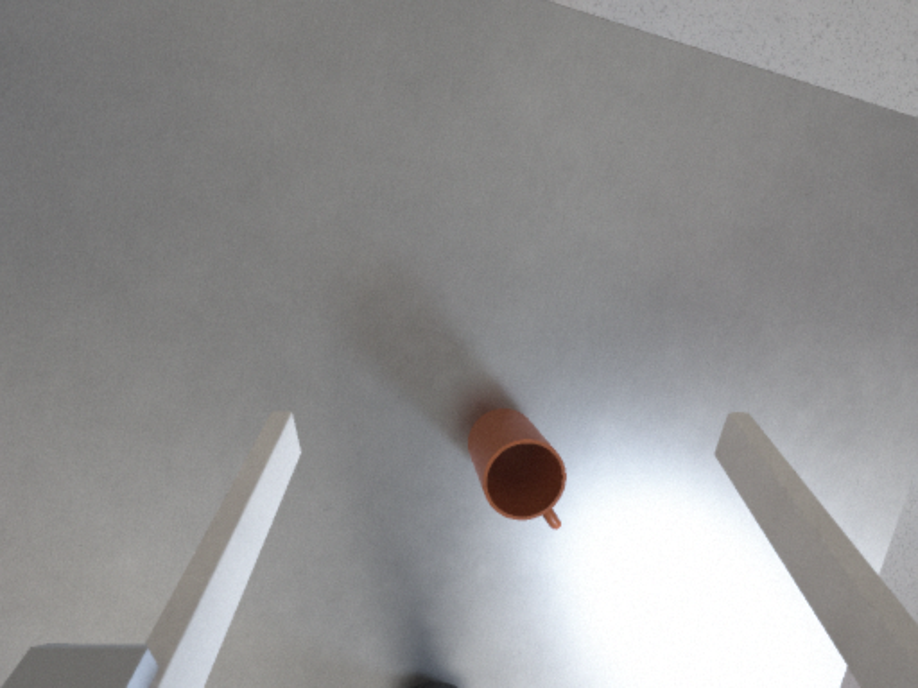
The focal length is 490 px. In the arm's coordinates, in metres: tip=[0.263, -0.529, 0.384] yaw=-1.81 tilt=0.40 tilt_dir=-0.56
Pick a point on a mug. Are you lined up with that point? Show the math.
Mug: pixel (519, 468)
Where the gripper would land: (427, 311)
Gap right in the image ≈ 0.084 m
Gap up in the image ≈ -0.149 m
Image right, in the arm's axes = (cos(yaw), sin(yaw)) = (cos(-1.81), sin(-1.81)) = (-0.237, -0.972)
Image up, in the arm's axes = (-sin(yaw), cos(yaw)) = (0.972, -0.237)
Move = gap right × image right + gap up × image up = 0.084 × (-0.237, -0.972) + (-0.149) × (0.972, -0.237) = (-0.165, -0.046) m
Goal = tip + move = (0.263, -0.529) + (-0.165, -0.046) = (0.098, -0.575) m
Length of the move = √((-0.165)² + (-0.046)²) = 0.171 m
Lined up (within 0.02 m)? 0.171 ≥ 0.02, so no
